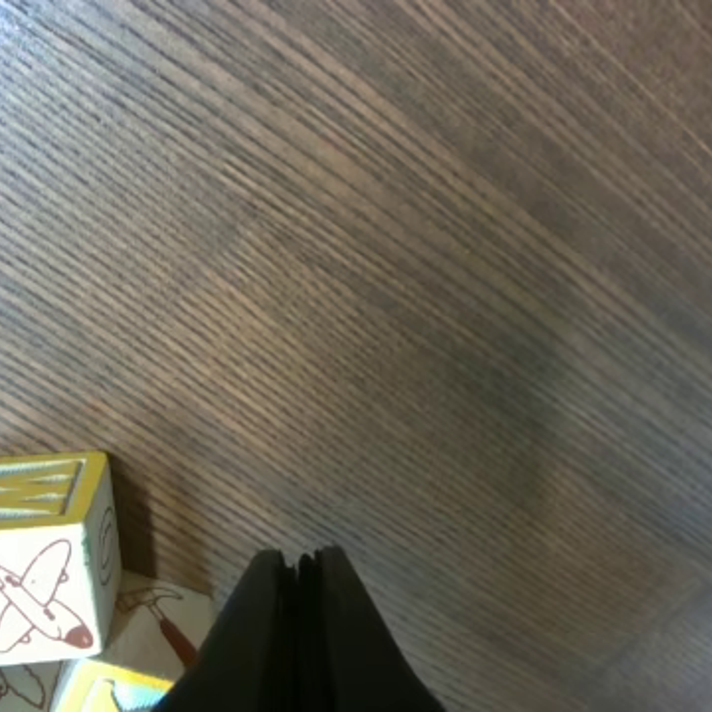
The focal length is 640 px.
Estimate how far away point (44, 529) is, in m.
0.115
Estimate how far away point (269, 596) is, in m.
0.076
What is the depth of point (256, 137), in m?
0.128
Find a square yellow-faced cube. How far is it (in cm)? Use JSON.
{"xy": [18, 533], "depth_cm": 11.4}
